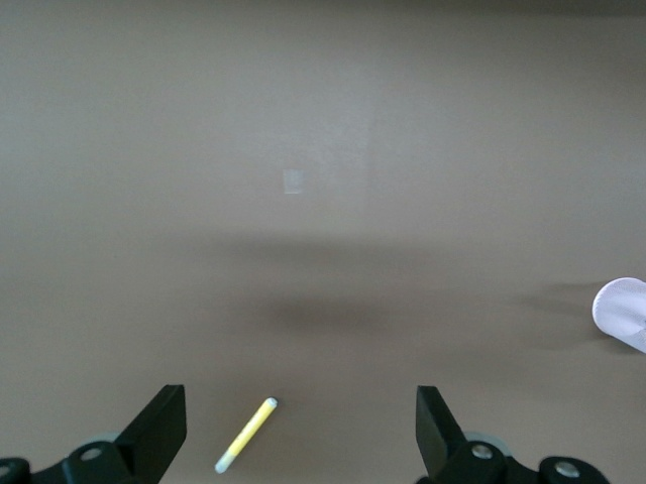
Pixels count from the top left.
### how far is the yellow pen at [246, 435] away from the gripper tips
Roughly 43.0 centimetres.

